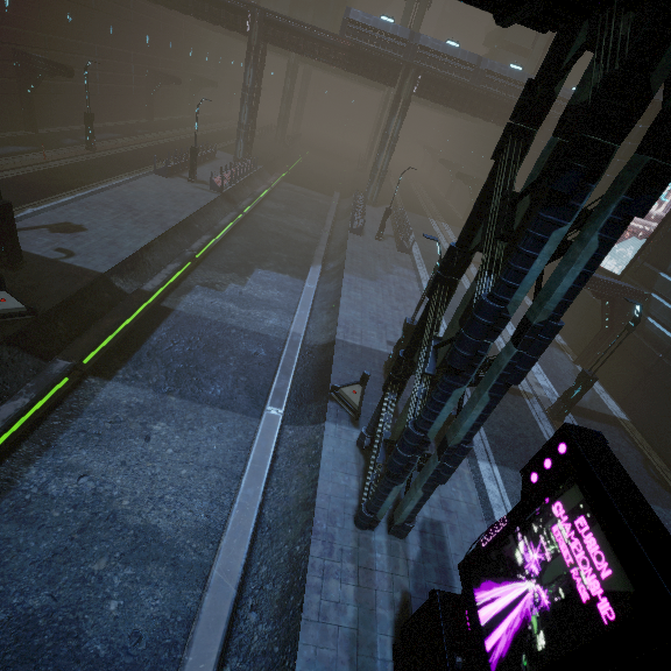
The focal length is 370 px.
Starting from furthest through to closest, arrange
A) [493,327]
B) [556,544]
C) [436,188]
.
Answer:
[436,188] > [493,327] > [556,544]

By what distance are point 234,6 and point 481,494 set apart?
39223mm

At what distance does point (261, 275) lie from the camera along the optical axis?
2175 centimetres

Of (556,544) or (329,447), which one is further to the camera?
(329,447)

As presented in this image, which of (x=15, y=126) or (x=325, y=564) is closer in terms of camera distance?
(x=325, y=564)

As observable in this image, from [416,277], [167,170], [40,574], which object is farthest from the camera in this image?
[167,170]

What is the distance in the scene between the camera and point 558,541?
4.46m

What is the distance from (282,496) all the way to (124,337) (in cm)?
885

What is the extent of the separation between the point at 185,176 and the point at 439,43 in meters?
23.4

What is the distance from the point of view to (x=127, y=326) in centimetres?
1449

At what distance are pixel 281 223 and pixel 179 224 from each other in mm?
9844

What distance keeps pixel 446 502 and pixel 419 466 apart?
239 centimetres

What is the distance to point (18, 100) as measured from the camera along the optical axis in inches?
1049

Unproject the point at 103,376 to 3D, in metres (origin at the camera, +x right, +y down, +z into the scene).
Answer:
(-7.78, 1.41, 12.40)

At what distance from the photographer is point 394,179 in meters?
58.2

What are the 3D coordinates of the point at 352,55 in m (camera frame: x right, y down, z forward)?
(1.42, -23.83, 32.71)

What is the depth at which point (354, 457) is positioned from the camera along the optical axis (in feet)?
36.7

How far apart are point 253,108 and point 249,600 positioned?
3992cm

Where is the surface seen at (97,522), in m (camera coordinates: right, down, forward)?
(-5.70, 4.49, 8.74)

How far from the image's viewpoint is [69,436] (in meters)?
10.3

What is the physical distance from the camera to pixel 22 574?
754cm

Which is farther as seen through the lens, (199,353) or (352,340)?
(352,340)

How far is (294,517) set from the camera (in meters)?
9.72
